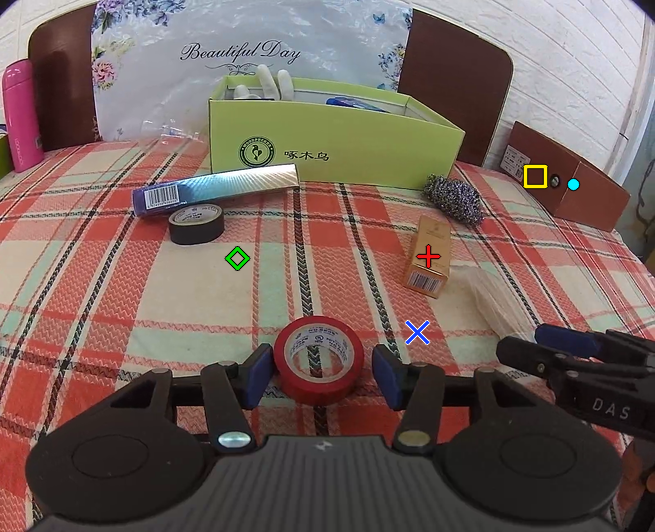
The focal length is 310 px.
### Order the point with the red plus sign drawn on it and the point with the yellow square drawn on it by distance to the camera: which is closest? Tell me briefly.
Should be the point with the red plus sign drawn on it.

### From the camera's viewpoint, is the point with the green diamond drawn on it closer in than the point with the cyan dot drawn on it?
Yes.

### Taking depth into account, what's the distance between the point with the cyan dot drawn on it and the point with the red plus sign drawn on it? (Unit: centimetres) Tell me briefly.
That's roughly 37 centimeters.

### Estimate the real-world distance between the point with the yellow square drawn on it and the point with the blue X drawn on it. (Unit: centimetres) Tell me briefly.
Around 44 centimeters.

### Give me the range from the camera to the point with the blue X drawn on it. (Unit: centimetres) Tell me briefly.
Roughly 19 centimeters from the viewpoint.

